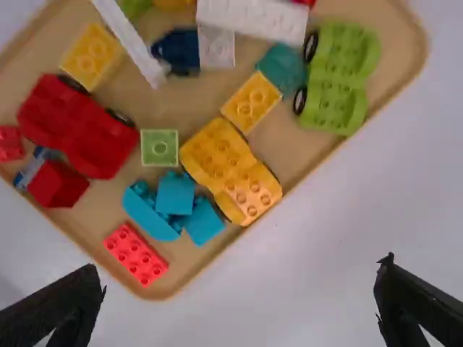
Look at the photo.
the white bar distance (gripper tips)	221 mm
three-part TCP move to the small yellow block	right: 11 mm, up: 22 mm, forward: 181 mm
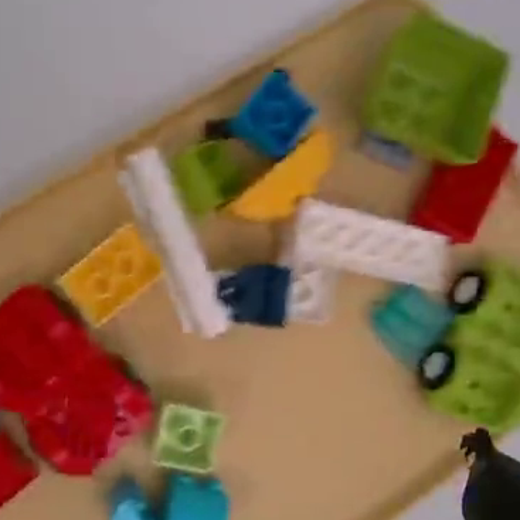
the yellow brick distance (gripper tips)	197 mm
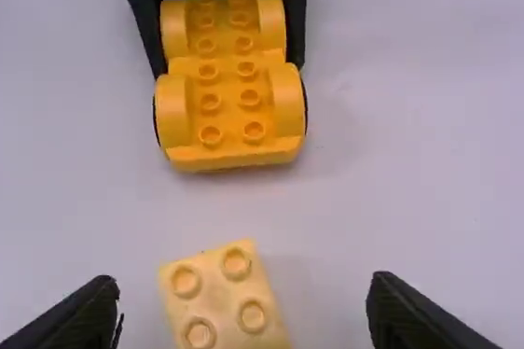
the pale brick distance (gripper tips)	17 mm
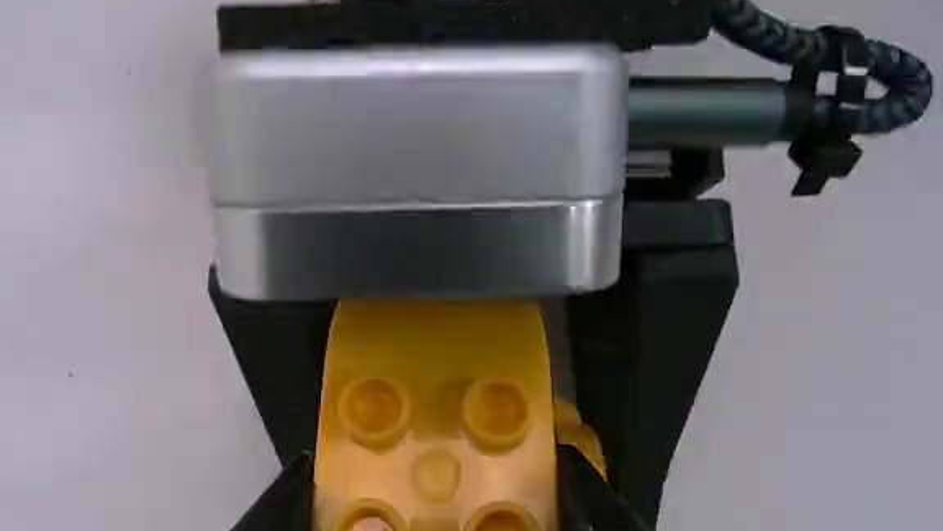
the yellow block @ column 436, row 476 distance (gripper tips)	10 mm
